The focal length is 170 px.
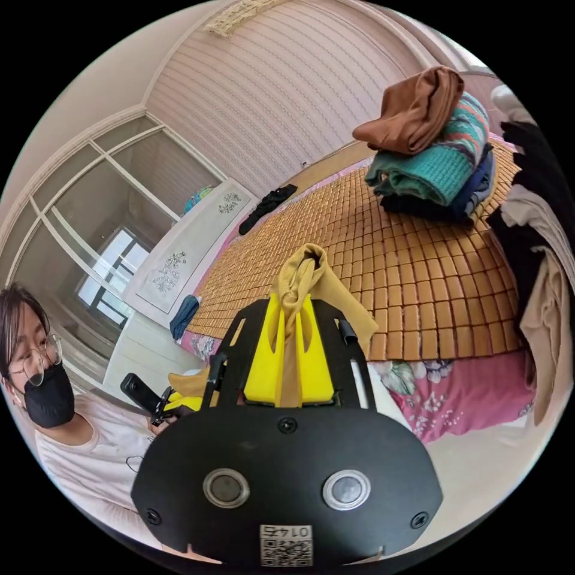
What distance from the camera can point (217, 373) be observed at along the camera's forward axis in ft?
0.21

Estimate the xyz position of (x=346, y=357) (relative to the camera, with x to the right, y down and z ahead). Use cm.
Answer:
(2.6, 2.9, 7.1)

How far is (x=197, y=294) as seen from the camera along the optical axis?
1.23 m

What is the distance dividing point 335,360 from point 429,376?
20.2 cm

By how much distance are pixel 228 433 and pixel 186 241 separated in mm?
1803

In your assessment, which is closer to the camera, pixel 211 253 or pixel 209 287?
pixel 209 287

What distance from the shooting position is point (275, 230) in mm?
861

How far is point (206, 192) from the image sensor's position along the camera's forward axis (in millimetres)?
1785

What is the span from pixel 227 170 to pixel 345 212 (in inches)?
84.33

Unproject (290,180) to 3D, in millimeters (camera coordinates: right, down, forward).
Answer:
(29, -1218, 1602)

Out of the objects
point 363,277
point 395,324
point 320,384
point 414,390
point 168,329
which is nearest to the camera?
point 320,384

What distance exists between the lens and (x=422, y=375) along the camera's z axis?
16.4cm

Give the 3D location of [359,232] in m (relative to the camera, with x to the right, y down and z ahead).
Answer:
(0.189, -0.161, 0.409)

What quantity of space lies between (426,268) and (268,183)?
87.58 inches

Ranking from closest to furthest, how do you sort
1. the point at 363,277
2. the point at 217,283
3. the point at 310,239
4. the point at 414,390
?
the point at 414,390, the point at 363,277, the point at 310,239, the point at 217,283

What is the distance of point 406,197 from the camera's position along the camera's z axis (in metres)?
0.28

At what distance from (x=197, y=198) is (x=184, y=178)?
2.208 ft

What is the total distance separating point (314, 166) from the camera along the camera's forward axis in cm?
133.8

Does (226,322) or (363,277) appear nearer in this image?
(363,277)

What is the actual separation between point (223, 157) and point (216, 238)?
117.0 centimetres

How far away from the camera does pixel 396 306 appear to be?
241mm

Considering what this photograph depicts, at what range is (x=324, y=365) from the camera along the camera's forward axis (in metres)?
0.07

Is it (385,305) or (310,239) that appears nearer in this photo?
(385,305)
